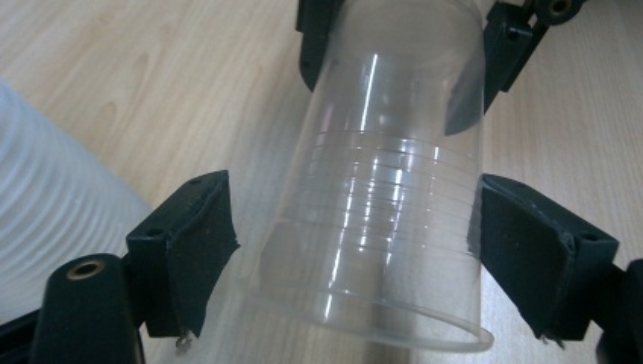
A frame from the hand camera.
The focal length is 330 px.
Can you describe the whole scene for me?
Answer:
A clear, ridged plastic cup sits upside down between black gripper fingers, above a light wood-grain surface. At the left edge, part of a whitish, translucent ribbed object is also in view. Light reflects in bright streaks along the clear cup.
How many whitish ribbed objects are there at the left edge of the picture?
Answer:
There is one.
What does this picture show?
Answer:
It shows a close-up of a transparent plastic cup surrounded by the black fingers of a gripper, with a pale wood-grain surface behind it.
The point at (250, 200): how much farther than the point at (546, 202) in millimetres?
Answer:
Something like 99 millimeters.
